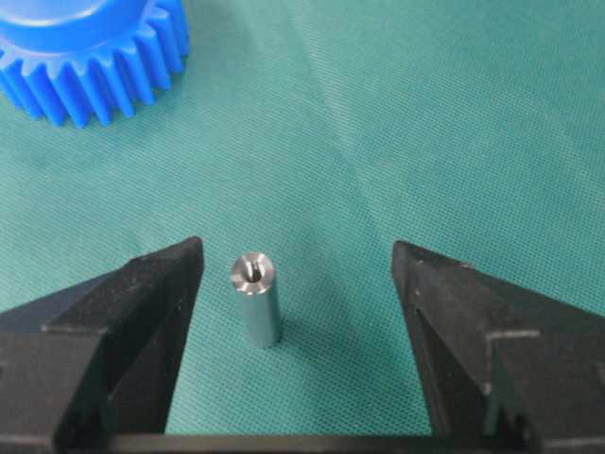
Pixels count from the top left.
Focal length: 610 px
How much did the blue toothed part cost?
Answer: Can't tell from a photo
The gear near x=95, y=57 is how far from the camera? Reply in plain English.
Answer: Around 8.3 inches.
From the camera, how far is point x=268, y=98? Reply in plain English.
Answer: Approximately 9.4 inches.
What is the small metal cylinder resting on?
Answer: A green textured surface
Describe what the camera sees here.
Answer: A small metal cylinder with a hole in its end sits on a green surface between two dark gripper fingers, with part of a blue toothed part at the top left.
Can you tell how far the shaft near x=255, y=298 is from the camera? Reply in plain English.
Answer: Roughly 6.1 inches from the viewpoint.
